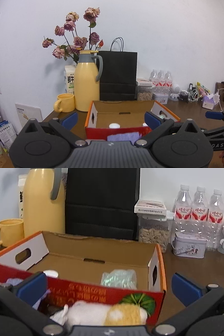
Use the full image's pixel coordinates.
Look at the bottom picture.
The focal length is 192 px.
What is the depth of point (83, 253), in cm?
52.4
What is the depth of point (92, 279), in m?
0.433
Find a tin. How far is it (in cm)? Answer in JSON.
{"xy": [188, 246], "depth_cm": 57.9}
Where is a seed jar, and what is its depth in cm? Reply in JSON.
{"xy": [154, 232], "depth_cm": 60.4}
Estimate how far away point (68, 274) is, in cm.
44.8
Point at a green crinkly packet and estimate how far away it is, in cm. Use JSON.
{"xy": [119, 278], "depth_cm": 30.8}
